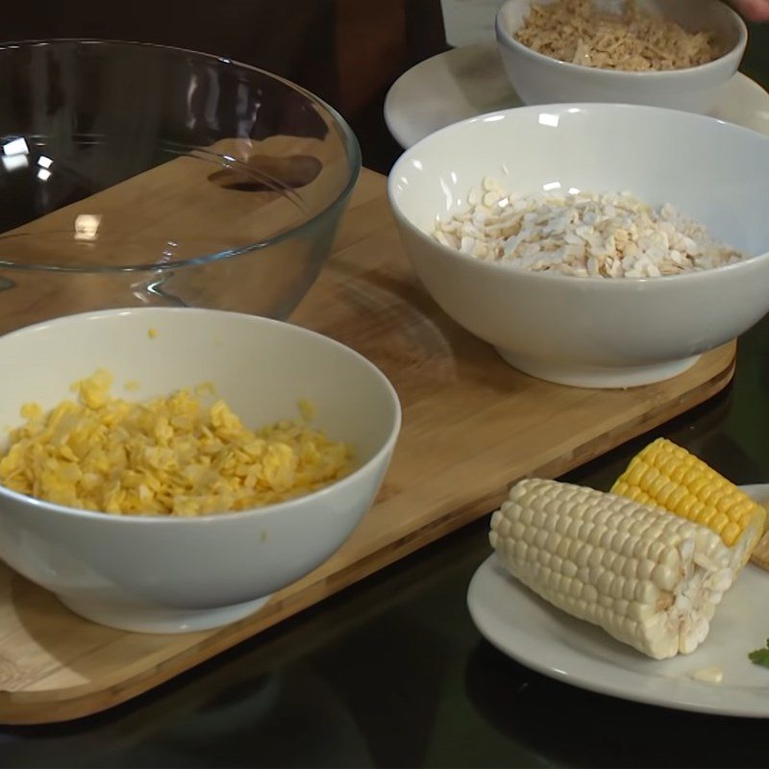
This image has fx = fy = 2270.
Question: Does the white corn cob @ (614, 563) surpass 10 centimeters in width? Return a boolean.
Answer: False

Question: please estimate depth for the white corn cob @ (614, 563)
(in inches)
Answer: 37.3

